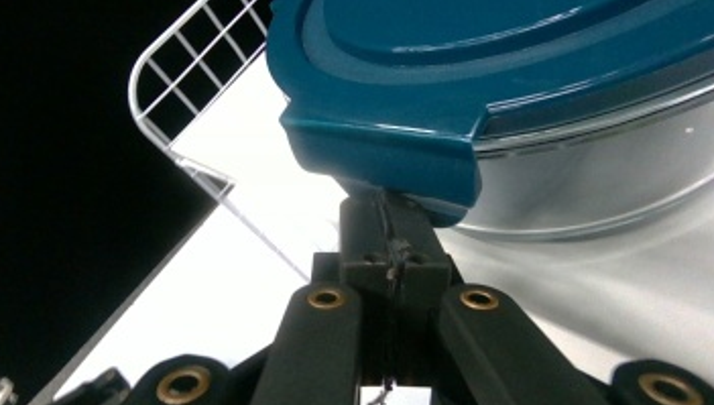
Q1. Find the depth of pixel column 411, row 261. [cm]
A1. about 8.0 cm

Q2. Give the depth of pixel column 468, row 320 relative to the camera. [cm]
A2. about 6.6 cm

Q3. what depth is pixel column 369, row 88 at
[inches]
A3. about 4.1 in

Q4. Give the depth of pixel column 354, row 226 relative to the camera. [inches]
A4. about 3.6 in

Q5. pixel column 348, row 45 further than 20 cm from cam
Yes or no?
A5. no

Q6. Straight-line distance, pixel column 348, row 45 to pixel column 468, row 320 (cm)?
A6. about 8.7 cm

